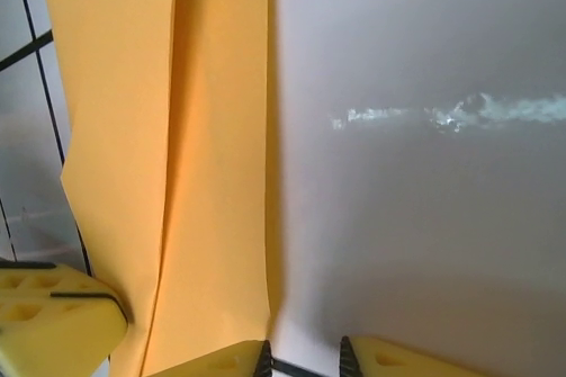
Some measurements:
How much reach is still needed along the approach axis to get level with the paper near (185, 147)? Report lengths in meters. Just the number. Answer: 0.038
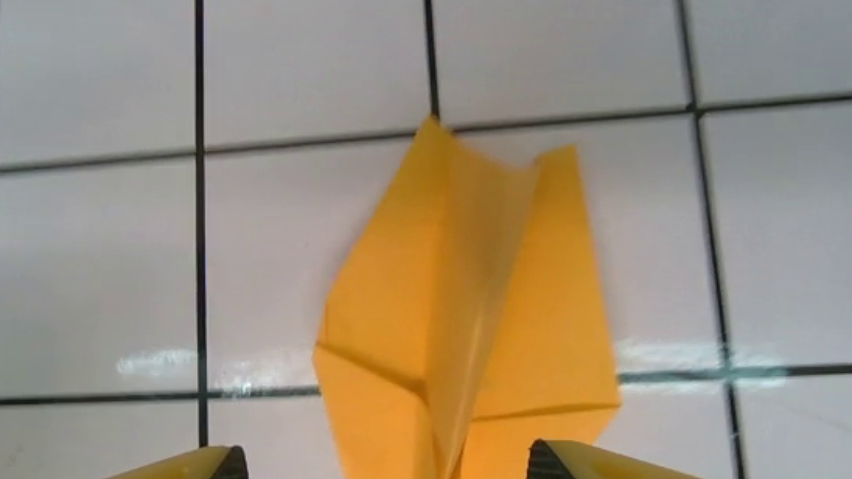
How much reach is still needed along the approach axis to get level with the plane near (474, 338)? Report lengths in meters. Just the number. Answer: 0.116
